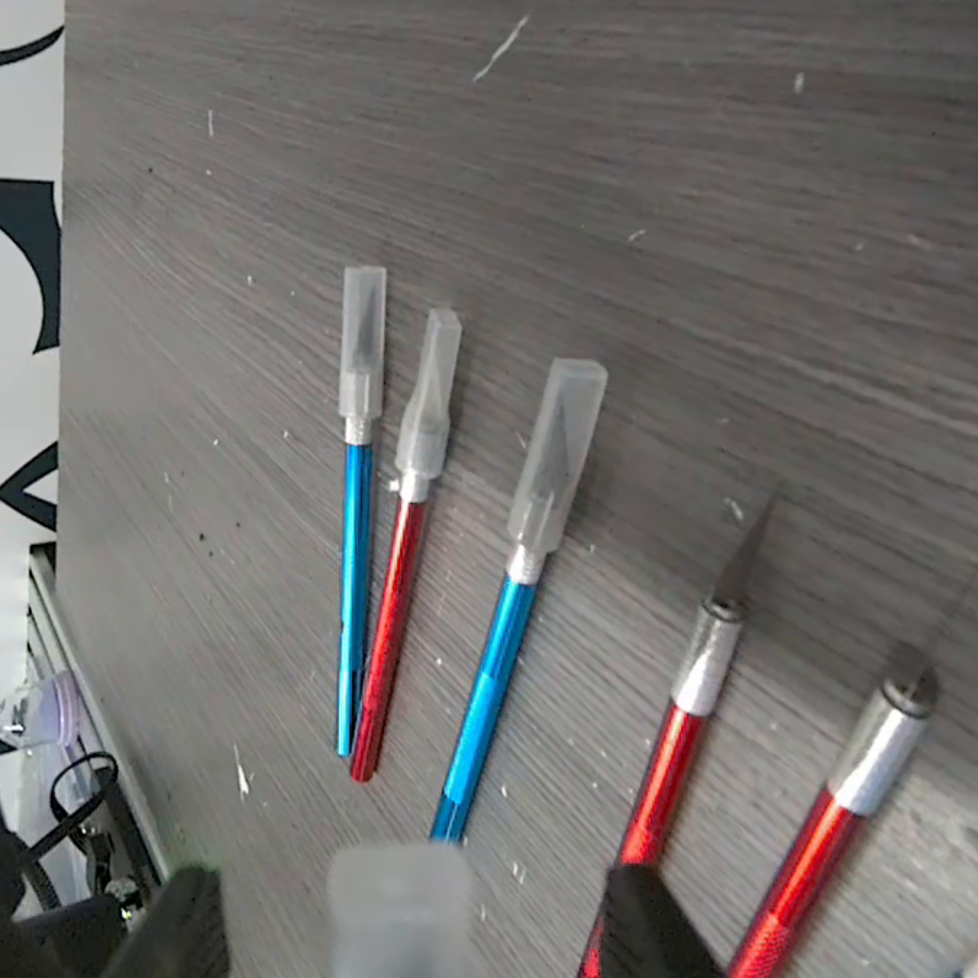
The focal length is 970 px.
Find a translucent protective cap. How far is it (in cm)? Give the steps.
Location: (423, 423)
Opposite edges: (417, 480), (441, 308)
Size in pixels = sqrt((441 - 417)**2 + (480 - 308)**2) = 174 px
Real size ~ 4.2 cm
Depth = focal length * real size / size in pixels = 970 * 4.2 / 174 = 23.4 cm
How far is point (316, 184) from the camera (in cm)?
31.5
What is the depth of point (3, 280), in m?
0.646
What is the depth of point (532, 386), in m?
0.226
